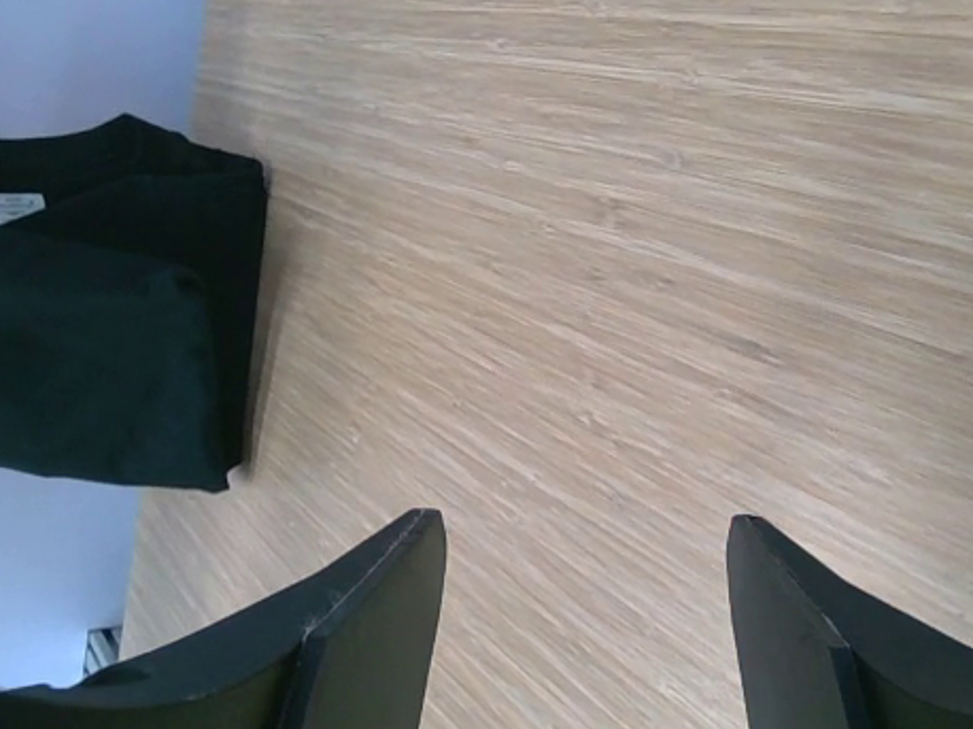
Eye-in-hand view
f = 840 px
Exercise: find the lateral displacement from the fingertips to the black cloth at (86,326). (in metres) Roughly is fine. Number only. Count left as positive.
0.29
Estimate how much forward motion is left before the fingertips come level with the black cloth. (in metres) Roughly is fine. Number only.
0.27
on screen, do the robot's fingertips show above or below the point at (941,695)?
above
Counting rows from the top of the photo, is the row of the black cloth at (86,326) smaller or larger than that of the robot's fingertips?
smaller
